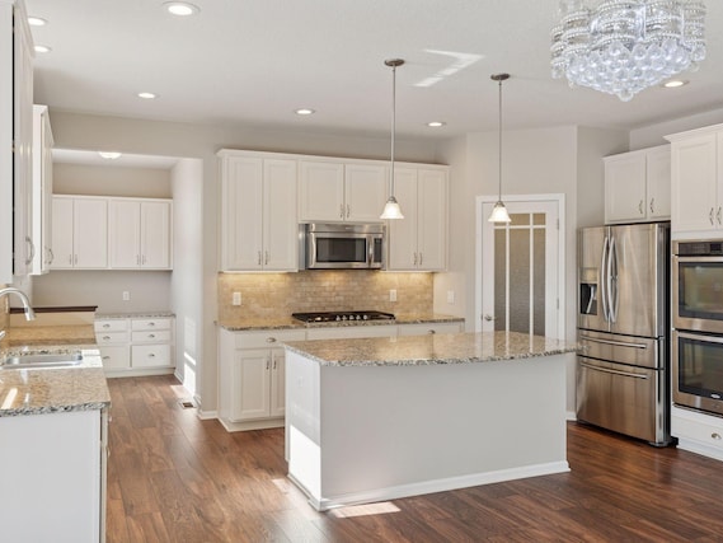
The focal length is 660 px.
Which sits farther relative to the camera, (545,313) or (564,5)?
(545,313)

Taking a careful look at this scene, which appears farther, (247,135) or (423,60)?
(247,135)

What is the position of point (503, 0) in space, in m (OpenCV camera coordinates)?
(0.67, -1.27, 3.08)

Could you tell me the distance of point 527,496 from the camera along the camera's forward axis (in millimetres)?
3935

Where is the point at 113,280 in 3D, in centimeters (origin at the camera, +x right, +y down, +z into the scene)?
(-307, 11, 819)

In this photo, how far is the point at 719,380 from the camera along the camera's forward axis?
459cm

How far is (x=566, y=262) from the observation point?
18.9 feet

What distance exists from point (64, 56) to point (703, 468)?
16.0 ft

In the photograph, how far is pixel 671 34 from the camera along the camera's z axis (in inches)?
98.8

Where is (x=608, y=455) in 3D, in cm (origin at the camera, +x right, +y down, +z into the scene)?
(179, 134, 477)

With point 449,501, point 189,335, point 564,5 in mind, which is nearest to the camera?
point 564,5

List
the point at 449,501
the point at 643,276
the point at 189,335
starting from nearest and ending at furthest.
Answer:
the point at 449,501, the point at 643,276, the point at 189,335

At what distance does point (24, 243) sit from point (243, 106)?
2.69 metres

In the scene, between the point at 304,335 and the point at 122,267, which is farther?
the point at 122,267

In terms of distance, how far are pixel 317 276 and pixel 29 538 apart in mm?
4028

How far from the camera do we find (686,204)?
4793mm

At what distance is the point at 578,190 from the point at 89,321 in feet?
14.0

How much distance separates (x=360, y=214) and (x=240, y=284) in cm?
126

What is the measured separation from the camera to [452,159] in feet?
20.9

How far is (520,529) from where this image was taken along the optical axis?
11.3ft

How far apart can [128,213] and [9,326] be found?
3151 mm

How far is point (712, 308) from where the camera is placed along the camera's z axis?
4.61 meters

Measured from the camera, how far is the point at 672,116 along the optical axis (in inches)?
212
